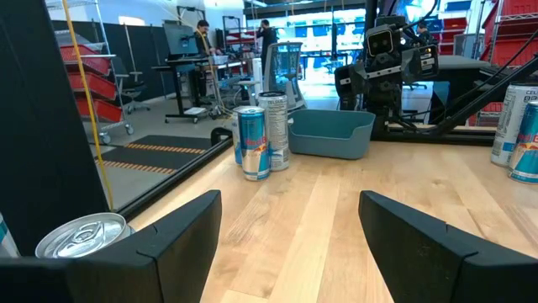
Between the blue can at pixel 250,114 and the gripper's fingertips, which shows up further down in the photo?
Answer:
the gripper's fingertips
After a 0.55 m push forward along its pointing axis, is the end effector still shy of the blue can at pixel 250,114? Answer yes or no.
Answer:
no
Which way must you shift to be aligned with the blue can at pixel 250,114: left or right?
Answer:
left
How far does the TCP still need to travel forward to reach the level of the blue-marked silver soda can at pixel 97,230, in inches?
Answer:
3.0 in
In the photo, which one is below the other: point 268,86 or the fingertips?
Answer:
the fingertips
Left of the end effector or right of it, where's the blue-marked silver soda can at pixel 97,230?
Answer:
left
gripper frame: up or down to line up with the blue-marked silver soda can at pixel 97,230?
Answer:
down
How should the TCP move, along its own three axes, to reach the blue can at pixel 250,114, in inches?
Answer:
left: 2.0 in, down: 2.0 in, forward: 16.7 in
